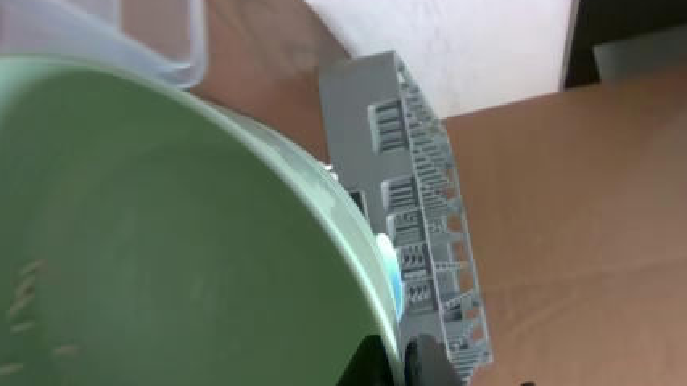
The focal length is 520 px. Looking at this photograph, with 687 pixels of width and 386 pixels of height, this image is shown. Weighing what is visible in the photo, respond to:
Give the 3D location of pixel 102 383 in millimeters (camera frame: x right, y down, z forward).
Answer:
(-57, 45, 132)

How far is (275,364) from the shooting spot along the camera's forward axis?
12.5 cm

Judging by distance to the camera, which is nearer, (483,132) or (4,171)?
(4,171)

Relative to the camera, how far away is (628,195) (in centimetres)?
105.2

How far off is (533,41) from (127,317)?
89.5 cm

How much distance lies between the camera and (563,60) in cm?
98.2

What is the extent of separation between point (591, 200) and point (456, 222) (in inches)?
12.29

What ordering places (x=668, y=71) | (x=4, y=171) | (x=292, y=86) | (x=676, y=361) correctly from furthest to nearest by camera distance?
(x=668, y=71), (x=676, y=361), (x=292, y=86), (x=4, y=171)

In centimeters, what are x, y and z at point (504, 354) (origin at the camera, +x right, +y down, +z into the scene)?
(34.5, 34.6, 109.7)

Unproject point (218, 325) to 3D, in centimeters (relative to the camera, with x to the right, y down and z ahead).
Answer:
(-2.9, 3.1, 12.7)

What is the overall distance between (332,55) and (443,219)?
13.96 inches

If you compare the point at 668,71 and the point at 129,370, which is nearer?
the point at 129,370

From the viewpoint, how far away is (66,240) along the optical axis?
4.99 inches

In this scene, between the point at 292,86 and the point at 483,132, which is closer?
the point at 292,86

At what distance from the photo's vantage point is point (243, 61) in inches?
18.54

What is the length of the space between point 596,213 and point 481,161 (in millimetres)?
273

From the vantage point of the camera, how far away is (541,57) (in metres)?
0.956

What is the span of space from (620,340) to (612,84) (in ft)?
1.807

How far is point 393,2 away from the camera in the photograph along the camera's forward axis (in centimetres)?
70.1

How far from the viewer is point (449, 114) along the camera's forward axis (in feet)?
3.960

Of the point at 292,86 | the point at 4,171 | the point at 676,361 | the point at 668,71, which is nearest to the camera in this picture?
the point at 4,171

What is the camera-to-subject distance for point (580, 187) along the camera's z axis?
1091 mm

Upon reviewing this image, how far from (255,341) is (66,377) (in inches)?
1.76
